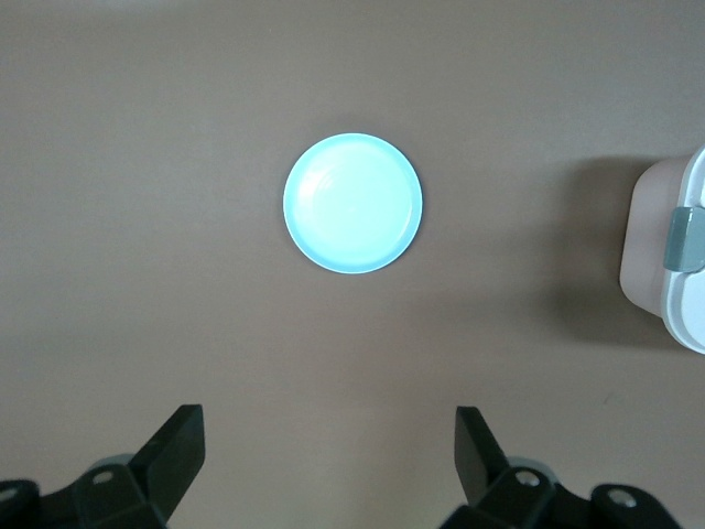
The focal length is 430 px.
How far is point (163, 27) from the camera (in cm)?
56.3
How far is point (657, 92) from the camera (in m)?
0.544
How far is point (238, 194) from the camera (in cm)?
59.2
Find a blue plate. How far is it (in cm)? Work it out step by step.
Location: (353, 204)
Endpoints: (352, 133), (352, 272)
Apparent size = 272 - 133 = 139 px
True size ~ 18.4 cm
Distance from the camera = focal length * true size / apparent size = 430 * 18.4 / 139 = 56.9 cm
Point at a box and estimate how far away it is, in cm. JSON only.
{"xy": [671, 258], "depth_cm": 42.9}
